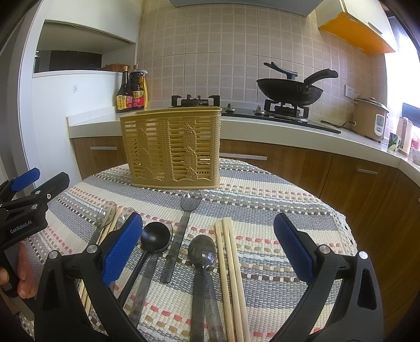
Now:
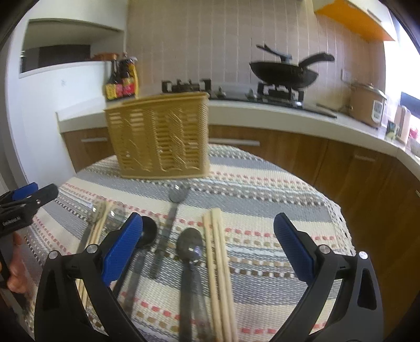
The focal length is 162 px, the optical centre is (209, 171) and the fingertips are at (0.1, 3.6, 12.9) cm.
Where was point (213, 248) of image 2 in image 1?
[225, 255]
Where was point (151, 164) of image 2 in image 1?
[162, 173]
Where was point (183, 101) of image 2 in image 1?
[198, 113]
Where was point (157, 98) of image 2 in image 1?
[171, 110]
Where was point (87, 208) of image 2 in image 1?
[96, 212]
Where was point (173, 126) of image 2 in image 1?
[187, 137]
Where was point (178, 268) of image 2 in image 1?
[190, 273]
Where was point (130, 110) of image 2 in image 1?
[145, 119]
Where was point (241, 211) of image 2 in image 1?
[251, 220]
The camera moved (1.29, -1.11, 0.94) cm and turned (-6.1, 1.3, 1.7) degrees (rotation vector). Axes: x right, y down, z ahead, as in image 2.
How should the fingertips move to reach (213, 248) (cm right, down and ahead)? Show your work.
In image 1: (225, 255)
Lens distortion: noticeable, but triangulation still works here
Without the rotation = (225, 255) rotated by (6.1, -1.3, -1.7) degrees = (223, 234)
Parallax in y = 234 - 248 = -14 px
Pixels from centre = 234 - 171 = 63 px
Depth = (focal length * move down - pixels from centre * move ahead) / parallax = (162 * (-1.11) - 63 * 0.94) / (-14) = (-179.82 - 59.22) / (-14) = -239.04 / (-14) = 17.1 cm
Right of the camera ~ 0.5 cm
Down from the camera ~ 8.9 cm
From the fingertips = (right, down, depth) - fingertips = (0.5, 8.9, 17.1) - (0.1, 3.6, 12.9) = (0.4, 5.3, 4.2) cm
Between the fingers? no
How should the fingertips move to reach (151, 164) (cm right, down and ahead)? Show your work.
In image 1: (162, 173)
Lens distortion: small
Without the rotation = (162, 173) rotated by (6.1, -1.3, -1.7) degrees = (158, 157)
Parallax in x = 158 - 151 = 7 px, too small to triangulate
Estimated depth ~ 28.2 cm
Right of the camera ~ -10.7 cm
Down from the camera ~ -1.2 cm
From the fingertips = (right, down, depth) - fingertips = (-10.7, -1.2, 28.2) - (0.1, 3.6, 12.9) = (-10.8, -4.8, 15.3) cm
Between the fingers? no
